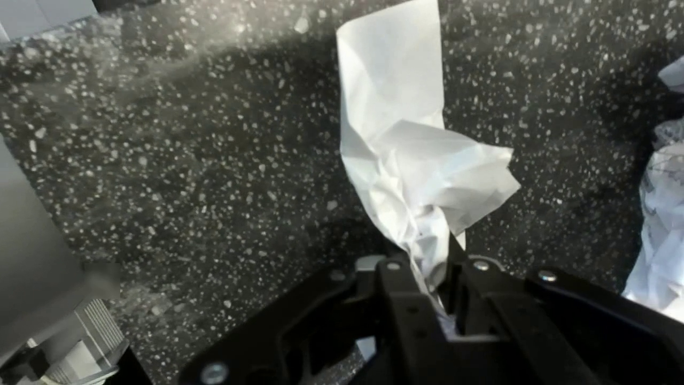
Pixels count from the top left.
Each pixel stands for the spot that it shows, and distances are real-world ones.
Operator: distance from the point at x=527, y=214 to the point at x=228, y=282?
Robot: That's roughly 142 mm.
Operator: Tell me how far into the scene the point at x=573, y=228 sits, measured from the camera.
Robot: 181 mm.
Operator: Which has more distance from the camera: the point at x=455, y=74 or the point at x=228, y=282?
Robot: The point at x=228, y=282 is deeper.
